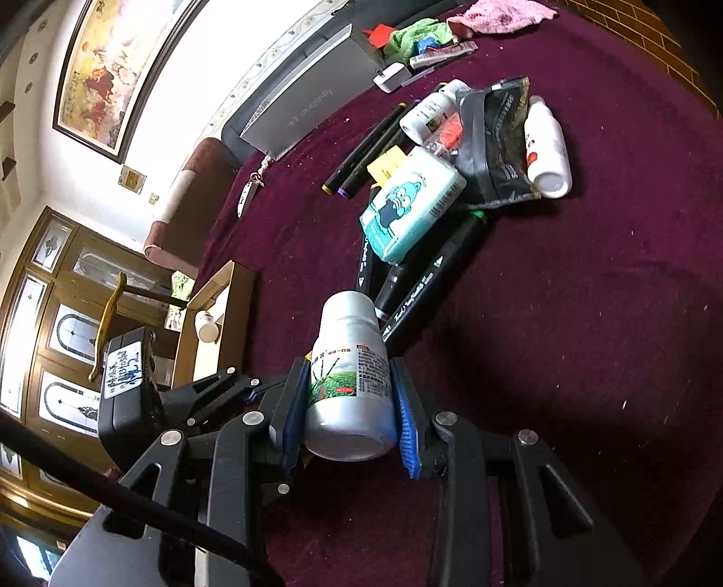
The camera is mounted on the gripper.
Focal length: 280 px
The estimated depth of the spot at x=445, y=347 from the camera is 15.7 cm.
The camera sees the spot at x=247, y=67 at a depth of 116.7 cm.
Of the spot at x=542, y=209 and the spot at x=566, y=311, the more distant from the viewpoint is the spot at x=542, y=209.
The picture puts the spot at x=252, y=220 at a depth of 47.2 cm.
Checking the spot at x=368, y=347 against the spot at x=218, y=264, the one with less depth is the spot at x=368, y=347.
